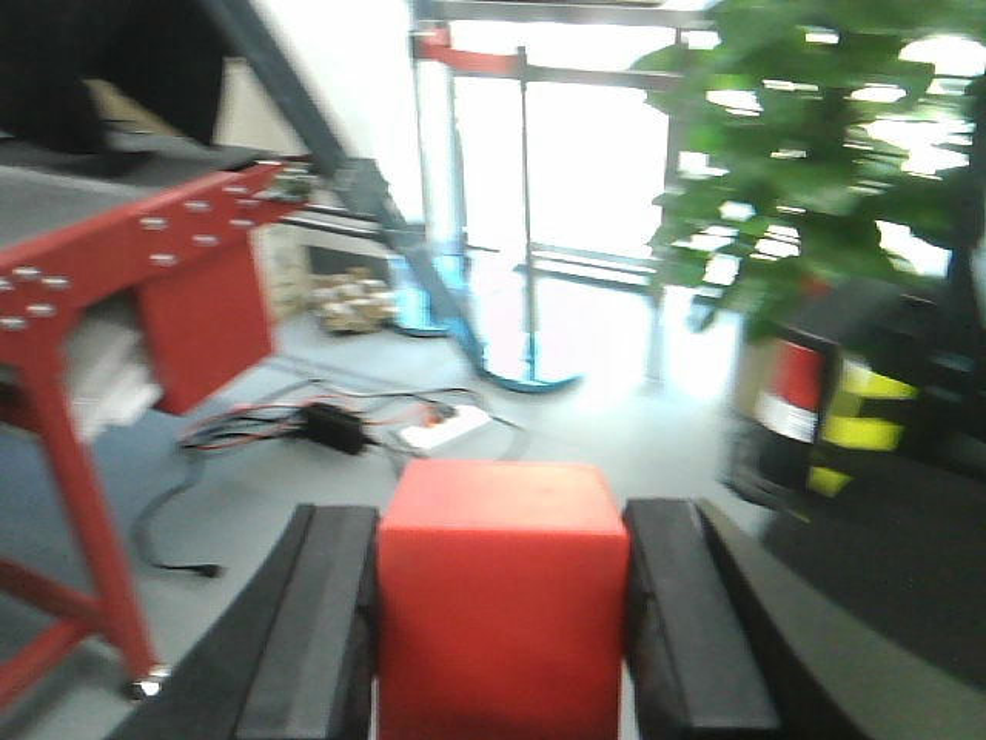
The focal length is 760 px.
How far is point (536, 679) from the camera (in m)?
0.09
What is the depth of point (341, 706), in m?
0.07
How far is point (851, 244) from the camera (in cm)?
120.1
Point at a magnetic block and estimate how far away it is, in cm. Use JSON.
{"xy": [501, 555], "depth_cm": 9.2}
